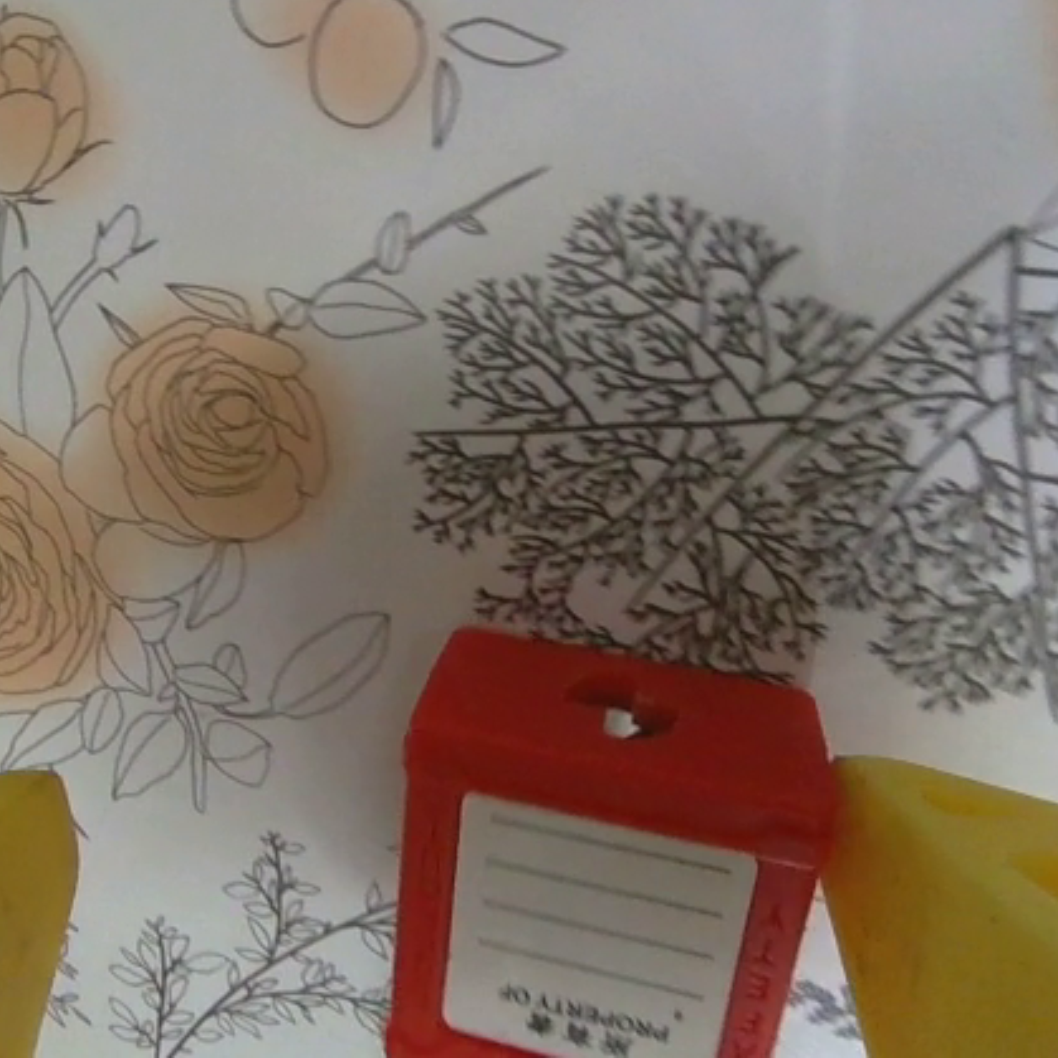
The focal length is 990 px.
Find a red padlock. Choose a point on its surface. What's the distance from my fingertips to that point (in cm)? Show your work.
Where the fingertips would meet: at (439, 813), depth: about 9.4 cm
Red padlock: at (617, 842), depth: about 8.8 cm
Forward = object depth - fingertip depth = 8.8 - 9.4 = -0.6 cm
Right of the fingertips: about 1.6 cm
Down from the fingertips: about 0.1 cm
Straight-line distance = sqrt(forward^2 + right^2 + down^2) = sqrt((-0.6)^2 + 1.6^2 + 0.1^2) = 1.7 cm
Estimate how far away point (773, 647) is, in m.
0.100
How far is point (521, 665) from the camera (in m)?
0.102
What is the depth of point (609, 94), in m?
0.088
